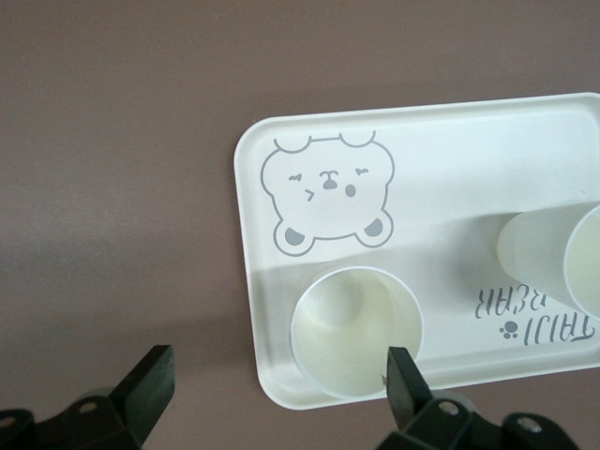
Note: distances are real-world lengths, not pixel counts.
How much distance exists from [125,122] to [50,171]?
6.6cm

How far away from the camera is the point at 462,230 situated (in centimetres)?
29.1

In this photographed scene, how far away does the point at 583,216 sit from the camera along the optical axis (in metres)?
0.21

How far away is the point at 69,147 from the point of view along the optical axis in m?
0.27

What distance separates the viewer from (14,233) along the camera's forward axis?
0.27m

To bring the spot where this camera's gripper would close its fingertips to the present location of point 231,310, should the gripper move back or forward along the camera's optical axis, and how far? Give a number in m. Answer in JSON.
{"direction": "forward", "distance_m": 0.117}

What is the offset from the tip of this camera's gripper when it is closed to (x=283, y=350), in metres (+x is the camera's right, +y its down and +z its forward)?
(-0.005, 0.032, 0.118)

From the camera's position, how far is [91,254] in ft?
0.89

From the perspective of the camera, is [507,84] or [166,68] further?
[507,84]

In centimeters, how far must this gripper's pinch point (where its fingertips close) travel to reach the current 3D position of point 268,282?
11.8

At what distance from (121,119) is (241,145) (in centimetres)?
9.3

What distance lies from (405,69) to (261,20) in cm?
11.7

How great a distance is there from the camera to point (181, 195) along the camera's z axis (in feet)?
0.90

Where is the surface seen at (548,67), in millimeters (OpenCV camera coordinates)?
(199, -130, 291)

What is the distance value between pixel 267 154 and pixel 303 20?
0.347ft

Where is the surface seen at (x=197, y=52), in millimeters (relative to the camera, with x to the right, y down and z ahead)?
(-79, -131, 269)

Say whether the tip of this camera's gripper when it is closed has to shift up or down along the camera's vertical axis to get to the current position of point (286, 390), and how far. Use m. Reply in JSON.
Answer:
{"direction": "down", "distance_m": 0.063}

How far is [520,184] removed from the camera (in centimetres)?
29.2

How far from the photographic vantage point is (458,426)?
0.10 meters

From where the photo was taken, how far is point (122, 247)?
27.2 centimetres

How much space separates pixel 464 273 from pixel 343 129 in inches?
5.93

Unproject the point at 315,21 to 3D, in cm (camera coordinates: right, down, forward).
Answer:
(0.9, -15.8, 27.5)

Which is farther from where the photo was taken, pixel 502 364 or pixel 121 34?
pixel 502 364

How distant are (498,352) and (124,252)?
1.017 feet

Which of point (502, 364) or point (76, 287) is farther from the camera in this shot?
point (502, 364)
